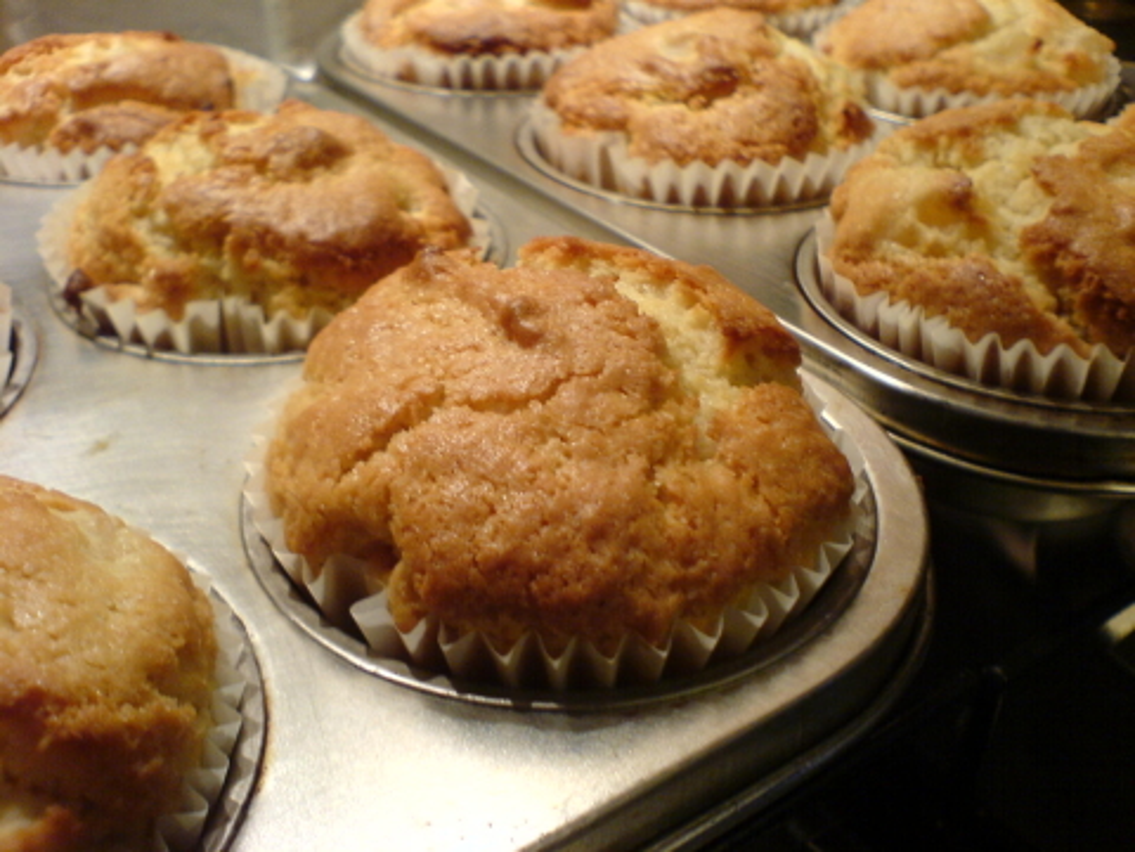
Can you see whether point (225, 704) or point (1022, 595) is farther from the camera? -> point (1022, 595)
Tell me how far into the scene the white paper liner located at (528, 649) sits, measured from the camera. Measure in inches. Leave out the unit. -> 6.4
The muffin located at (556, 460) is how far from the camera? Measure in inches. Leave out the unit. -> 6.6
How far is point (757, 469) from where the picture was taken? Measure in inches. Leave out the unit. -> 6.8
Is point (273, 659) more distant from the camera than 10 inches? Reply YES or NO. -> NO
How far is the white paper liner located at (528, 649) located from the muffin located at (556, 460)? Measure in inches. Leave out the unit. -> 0.9
